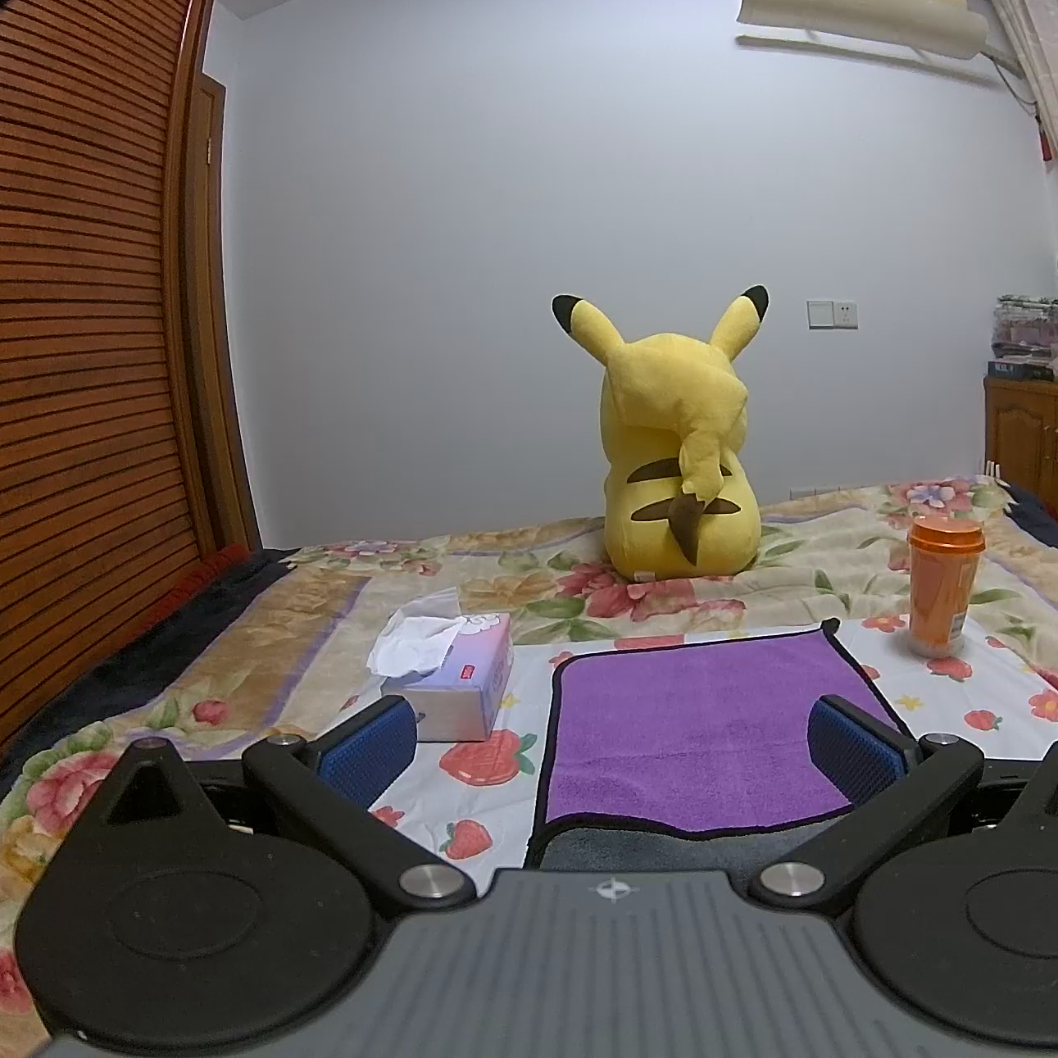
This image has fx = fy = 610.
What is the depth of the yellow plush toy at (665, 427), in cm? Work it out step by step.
Physical size ≈ 36.5 cm
Edge pixels: (661, 333), (673, 577)
Size in the image = √((673 - 661)² + (577 - 333)²) = 244 px
Distance = focal length · physical size / size in the image = 610 · 36.5 / 244 = 91.2 cm
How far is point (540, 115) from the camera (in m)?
1.547
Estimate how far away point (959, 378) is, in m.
1.839
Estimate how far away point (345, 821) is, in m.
0.070
